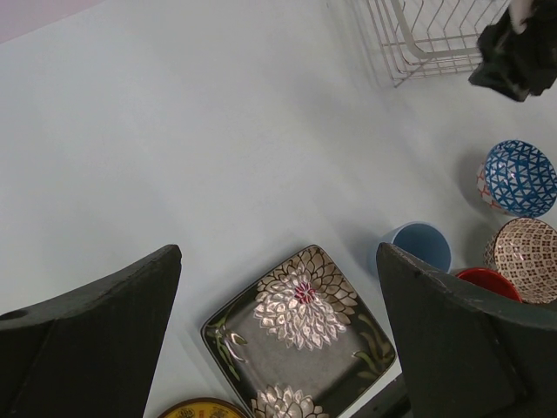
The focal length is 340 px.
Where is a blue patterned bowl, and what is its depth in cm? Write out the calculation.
Pixel: (520, 178)
Edge pixels: (520, 141), (520, 216)
Apparent size = 216 − 141 = 75 px
Physical size ≈ 11.0 cm
Distance from the camera = focal length × physical size / apparent size = 340 × 11.0 / 75 = 49.9 cm
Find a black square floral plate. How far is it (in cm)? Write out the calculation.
Pixel: (298, 346)
Edge pixels: (237, 391), (362, 301)
Apparent size = √((362 − 237)² + (391 − 301)²) = 154 px
Physical size ≈ 19.3 cm
Distance from the camera = focal length × physical size / apparent size = 340 × 19.3 / 154 = 42.6 cm
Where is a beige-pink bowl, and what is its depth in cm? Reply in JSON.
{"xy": [520, 252], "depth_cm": 46.3}
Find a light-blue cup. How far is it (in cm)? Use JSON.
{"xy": [419, 239], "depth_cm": 42.2}
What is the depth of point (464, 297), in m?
0.085
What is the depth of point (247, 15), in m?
0.544
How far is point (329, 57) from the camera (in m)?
0.548
